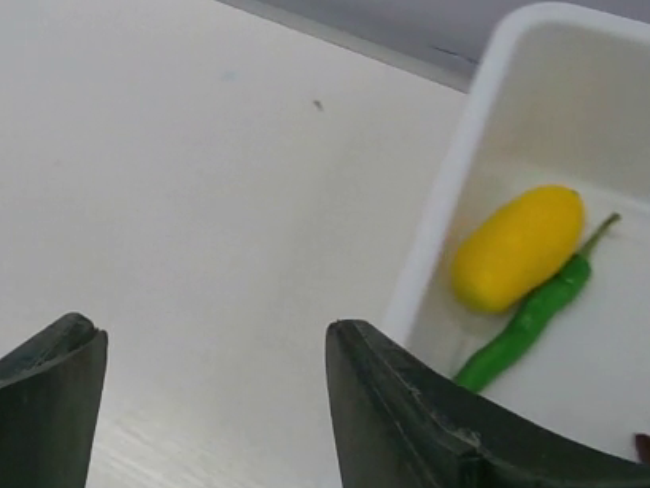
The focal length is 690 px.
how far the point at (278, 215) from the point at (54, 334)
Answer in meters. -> approx 0.42 meters
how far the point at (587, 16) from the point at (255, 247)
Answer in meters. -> approx 0.27 meters
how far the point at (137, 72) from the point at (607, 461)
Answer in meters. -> approx 0.58 meters
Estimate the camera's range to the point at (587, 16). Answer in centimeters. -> I'd say 45 centimeters.
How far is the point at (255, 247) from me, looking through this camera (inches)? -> 21 inches.
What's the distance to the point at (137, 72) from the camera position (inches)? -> Its depth is about 24 inches.
